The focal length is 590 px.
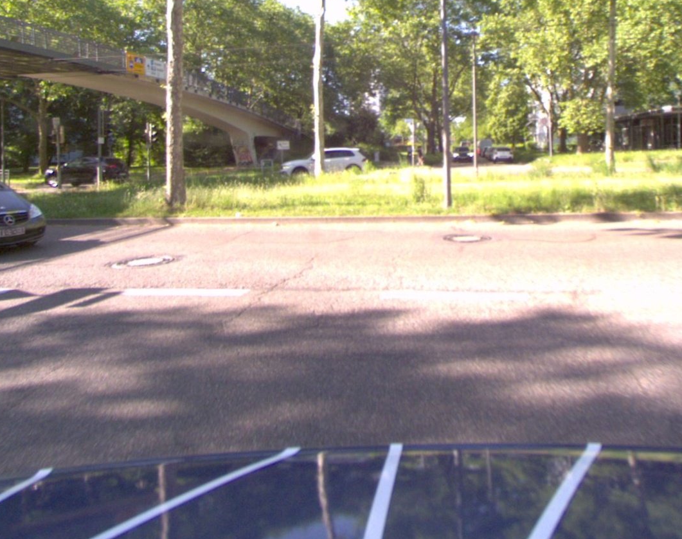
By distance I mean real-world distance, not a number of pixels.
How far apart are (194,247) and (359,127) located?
5841 cm

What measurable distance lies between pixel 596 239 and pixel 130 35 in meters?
40.2

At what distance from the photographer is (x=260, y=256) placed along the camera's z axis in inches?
380

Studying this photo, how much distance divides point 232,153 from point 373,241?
47310 millimetres

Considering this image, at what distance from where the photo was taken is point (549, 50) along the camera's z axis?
39067mm

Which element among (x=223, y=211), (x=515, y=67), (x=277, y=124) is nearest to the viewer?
(x=223, y=211)

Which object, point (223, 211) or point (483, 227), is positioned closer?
point (483, 227)

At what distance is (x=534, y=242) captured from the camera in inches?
377

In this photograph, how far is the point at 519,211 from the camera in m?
11.7

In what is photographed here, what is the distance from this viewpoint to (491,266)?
798 centimetres

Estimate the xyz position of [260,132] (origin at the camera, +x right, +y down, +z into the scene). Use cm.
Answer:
(-677, -1201, 5059)

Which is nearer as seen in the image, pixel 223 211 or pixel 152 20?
pixel 223 211

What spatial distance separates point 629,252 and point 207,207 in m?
9.67

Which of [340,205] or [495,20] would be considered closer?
[340,205]

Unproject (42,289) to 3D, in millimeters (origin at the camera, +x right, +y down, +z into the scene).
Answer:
(-3817, 176, 8252)

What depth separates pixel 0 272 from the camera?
9.52 metres

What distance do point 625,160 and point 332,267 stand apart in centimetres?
3177

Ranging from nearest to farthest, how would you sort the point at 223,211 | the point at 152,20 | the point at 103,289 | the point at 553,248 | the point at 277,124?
1. the point at 103,289
2. the point at 553,248
3. the point at 223,211
4. the point at 152,20
5. the point at 277,124

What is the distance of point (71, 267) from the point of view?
9.64 meters

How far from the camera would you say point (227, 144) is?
52.3m

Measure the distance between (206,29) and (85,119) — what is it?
19149mm

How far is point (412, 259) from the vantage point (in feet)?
28.5

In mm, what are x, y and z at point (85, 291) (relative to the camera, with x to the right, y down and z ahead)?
(-3184, 204, 7978)
